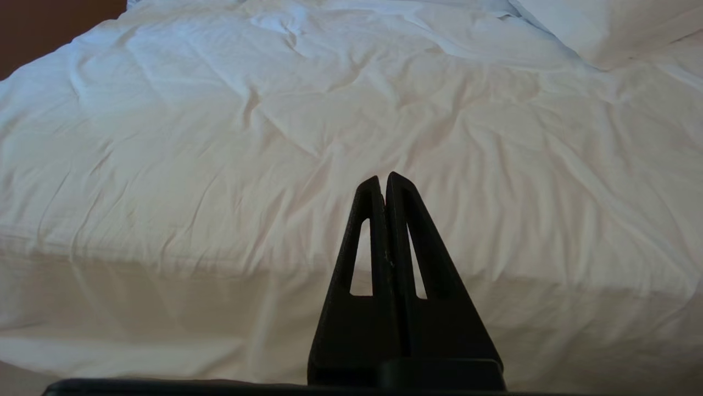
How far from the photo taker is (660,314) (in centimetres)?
33.7

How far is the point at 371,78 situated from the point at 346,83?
0.044m

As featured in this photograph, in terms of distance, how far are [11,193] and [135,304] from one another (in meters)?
0.198

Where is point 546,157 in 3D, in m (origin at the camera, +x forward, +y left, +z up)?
(0.423, -0.231, 0.055)

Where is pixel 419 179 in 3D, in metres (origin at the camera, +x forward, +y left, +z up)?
(0.400, -0.075, 0.027)

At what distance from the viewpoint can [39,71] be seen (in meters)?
0.648

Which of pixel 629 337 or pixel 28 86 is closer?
pixel 629 337

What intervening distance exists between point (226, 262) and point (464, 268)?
9.57 inches

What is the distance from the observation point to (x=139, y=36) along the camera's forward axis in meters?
0.760

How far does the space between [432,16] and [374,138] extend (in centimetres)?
50.1

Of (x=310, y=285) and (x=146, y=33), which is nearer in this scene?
(x=310, y=285)

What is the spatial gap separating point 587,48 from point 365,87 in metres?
0.372

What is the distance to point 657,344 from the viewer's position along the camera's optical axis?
0.353 meters

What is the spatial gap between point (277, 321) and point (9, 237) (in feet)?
1.066

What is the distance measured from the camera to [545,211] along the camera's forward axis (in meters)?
0.370

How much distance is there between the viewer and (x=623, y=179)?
0.396 meters

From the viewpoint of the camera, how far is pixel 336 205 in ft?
1.268

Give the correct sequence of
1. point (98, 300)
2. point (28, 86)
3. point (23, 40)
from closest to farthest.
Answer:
point (98, 300)
point (28, 86)
point (23, 40)

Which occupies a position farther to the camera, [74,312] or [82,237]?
[74,312]

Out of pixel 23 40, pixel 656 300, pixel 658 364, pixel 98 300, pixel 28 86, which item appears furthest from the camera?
pixel 23 40

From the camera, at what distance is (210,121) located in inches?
19.97

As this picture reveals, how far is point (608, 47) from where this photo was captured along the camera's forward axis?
575 millimetres

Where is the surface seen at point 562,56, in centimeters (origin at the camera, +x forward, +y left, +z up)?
(63.1, -37.3, 26.1)
